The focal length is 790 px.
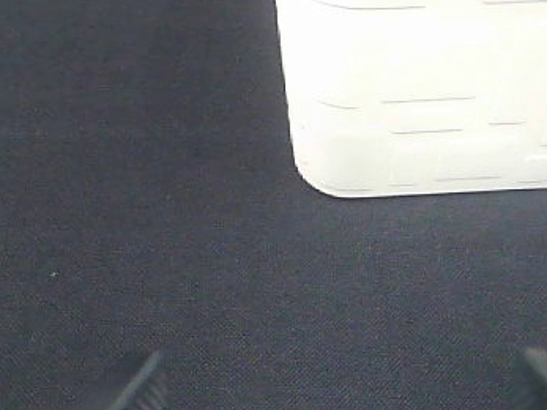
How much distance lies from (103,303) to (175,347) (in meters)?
0.05

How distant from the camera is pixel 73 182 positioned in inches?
18.33

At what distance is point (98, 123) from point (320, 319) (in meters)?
0.19

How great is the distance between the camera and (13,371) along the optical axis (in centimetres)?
39.4

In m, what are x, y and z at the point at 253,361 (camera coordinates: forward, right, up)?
(0.390, -0.010, -0.077)

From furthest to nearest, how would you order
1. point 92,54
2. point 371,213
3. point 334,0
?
1. point 92,54
2. point 371,213
3. point 334,0

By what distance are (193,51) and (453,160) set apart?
0.21 m

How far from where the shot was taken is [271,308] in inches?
16.07

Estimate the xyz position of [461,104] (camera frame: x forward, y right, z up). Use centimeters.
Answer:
(36.8, 8.9, 4.8)

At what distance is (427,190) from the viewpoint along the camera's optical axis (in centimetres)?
43.4

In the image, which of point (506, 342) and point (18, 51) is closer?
point (506, 342)

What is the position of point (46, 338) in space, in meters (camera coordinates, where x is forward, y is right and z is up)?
(0.404, -0.112, -0.066)

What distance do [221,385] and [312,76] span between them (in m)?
0.15

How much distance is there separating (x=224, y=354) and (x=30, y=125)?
0.20m

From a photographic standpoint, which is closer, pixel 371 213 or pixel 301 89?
pixel 301 89

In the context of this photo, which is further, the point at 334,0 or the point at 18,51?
the point at 18,51

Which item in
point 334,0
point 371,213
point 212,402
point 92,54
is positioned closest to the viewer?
point 334,0

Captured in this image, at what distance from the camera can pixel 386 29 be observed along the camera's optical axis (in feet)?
1.07

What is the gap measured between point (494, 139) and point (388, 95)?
0.228ft

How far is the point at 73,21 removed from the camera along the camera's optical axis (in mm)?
555

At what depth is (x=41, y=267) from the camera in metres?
0.43

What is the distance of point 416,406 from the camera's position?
37.1cm

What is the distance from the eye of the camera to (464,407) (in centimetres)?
37.0
